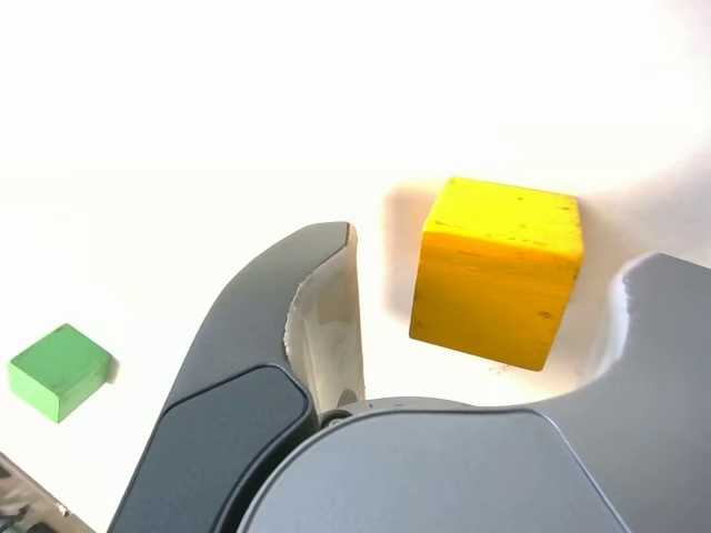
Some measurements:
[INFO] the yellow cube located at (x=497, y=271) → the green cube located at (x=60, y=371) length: 28.2 cm
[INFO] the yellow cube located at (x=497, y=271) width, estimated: 4.0 cm
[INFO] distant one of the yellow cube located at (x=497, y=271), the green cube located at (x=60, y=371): The green cube
